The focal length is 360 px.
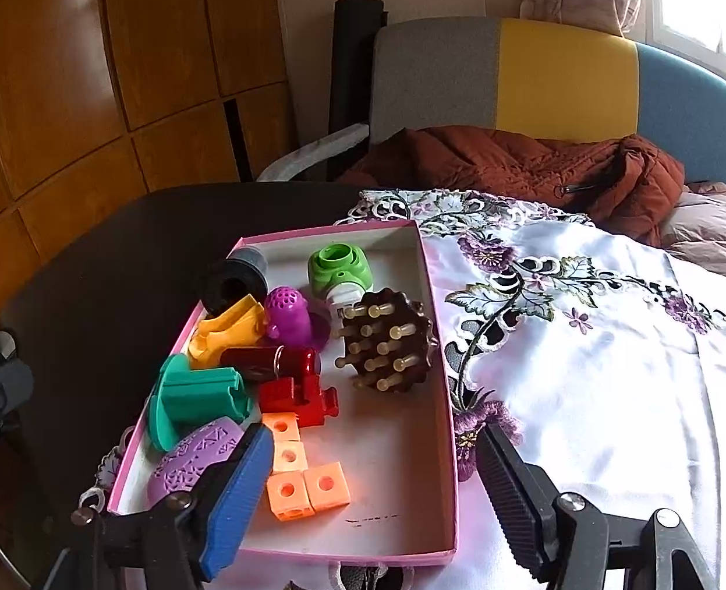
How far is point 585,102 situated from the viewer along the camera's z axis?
67.9 cm

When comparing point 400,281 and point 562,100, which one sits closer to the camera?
point 400,281

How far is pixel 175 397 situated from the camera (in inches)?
7.66

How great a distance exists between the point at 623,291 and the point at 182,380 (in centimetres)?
38.6

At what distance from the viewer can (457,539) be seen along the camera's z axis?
0.393 feet

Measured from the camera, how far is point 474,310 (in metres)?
0.285

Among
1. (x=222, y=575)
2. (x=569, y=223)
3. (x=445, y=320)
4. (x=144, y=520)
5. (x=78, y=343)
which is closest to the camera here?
(x=144, y=520)

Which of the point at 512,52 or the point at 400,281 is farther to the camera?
the point at 512,52

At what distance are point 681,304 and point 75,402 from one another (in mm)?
614

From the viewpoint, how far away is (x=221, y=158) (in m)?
1.129

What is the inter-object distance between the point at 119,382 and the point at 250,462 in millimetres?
252

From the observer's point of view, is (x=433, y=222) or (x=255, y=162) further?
(x=255, y=162)

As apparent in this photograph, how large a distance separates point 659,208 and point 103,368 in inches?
33.72

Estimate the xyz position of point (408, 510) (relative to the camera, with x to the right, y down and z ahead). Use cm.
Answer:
(2.3, 11.0, 15.9)

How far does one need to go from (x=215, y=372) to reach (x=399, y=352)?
0.376 feet

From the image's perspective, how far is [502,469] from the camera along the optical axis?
0.279 feet

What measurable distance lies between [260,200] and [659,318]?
0.560 metres

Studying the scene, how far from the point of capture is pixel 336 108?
109.2 centimetres

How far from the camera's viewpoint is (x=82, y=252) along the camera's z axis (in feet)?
1.805

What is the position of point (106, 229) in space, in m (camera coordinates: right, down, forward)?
(-0.548, -0.156, 0.619)

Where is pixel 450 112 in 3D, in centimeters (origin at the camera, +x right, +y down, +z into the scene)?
(23.3, -50.6, 87.1)

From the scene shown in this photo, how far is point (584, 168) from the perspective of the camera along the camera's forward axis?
57.3 cm

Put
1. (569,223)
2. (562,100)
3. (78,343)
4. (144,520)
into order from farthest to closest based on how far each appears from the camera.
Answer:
(562,100)
(569,223)
(78,343)
(144,520)
